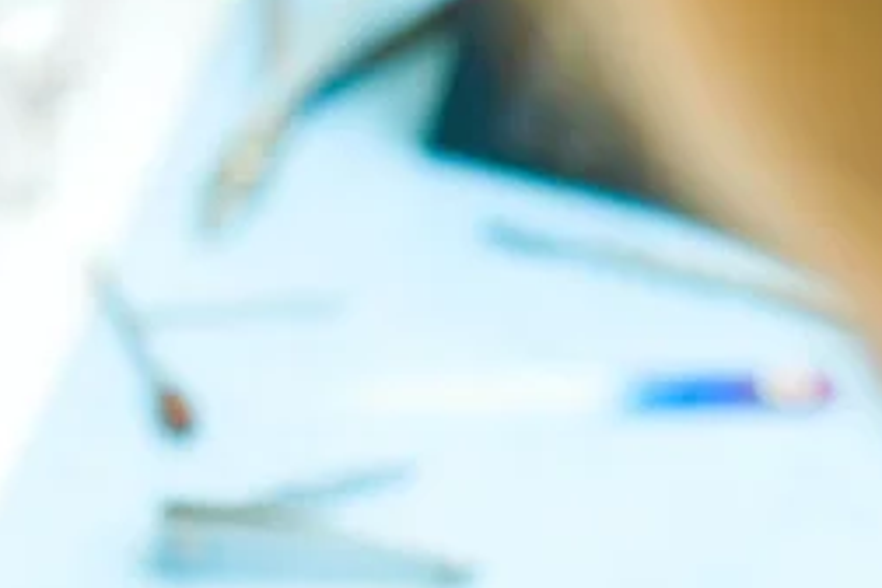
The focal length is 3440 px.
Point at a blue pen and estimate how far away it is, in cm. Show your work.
Pixel: (596, 393)
Edge pixels: (358, 393), (834, 390)
Size in pixels = sqrt((834 - 358)**2 + (393 - 390)**2) = 476 px
Physical size ~ 13.0 cm
Distance = focal length * physical size / size in pixels = 3440 * 13.0 / 476 = 93.9 cm
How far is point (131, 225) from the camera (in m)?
1.010
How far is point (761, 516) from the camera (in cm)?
90.6
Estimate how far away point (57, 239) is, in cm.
100.2
